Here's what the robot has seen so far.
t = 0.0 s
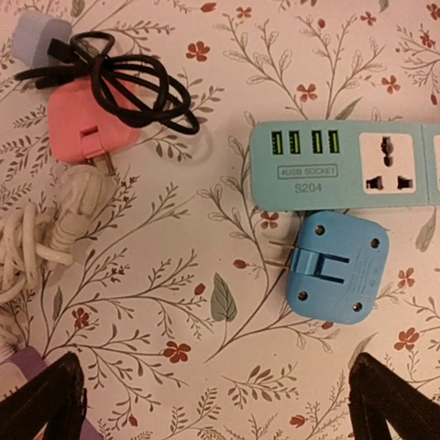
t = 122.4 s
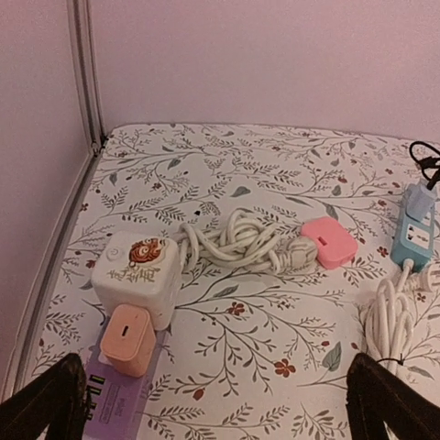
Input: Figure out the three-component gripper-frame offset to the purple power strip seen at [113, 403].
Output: 77mm left, 123mm down and 57mm forward
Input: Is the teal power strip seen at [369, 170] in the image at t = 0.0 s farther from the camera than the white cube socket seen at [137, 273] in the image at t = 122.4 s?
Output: No
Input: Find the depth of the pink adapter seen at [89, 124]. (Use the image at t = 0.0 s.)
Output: 189mm
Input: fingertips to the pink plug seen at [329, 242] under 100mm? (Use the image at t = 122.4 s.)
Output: No
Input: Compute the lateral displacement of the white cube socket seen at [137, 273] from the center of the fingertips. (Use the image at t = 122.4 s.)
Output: 56mm left
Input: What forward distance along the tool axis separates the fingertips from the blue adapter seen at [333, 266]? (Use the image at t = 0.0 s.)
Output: 83mm
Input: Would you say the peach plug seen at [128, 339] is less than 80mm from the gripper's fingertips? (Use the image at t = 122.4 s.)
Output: No
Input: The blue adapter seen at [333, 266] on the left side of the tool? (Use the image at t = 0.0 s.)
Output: No
